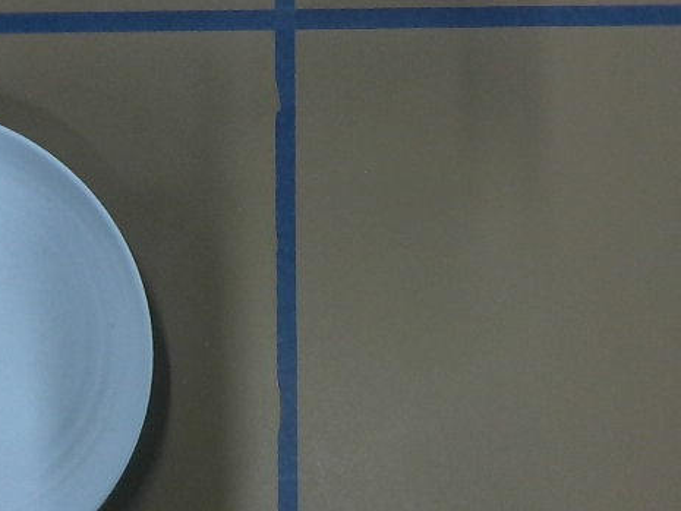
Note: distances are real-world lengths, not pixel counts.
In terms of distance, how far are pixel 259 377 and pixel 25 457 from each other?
0.124 metres

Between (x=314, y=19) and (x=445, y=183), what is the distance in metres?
0.104

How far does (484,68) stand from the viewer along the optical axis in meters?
0.332

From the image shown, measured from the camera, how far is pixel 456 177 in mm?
337

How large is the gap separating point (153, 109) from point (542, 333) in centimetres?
22.5

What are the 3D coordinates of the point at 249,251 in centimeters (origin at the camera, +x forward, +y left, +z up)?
(33.9, 4.6, 0.2)

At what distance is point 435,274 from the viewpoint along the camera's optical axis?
341 millimetres

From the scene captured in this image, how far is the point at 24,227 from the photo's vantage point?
33.3cm

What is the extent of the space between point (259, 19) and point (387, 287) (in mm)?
148

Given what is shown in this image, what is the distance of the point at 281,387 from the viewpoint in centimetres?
34.6

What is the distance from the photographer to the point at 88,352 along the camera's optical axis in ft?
1.110

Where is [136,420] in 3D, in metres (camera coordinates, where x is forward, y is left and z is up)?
(0.328, 0.097, -0.079)

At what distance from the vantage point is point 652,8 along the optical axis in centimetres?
33.1

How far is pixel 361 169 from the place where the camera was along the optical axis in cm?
33.6

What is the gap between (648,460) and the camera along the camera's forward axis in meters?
0.352

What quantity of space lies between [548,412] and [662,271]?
0.091 metres

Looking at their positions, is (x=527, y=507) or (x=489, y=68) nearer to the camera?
(x=489, y=68)

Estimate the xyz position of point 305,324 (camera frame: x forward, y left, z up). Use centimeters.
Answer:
(34.3, 1.8, -3.5)

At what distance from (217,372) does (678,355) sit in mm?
233
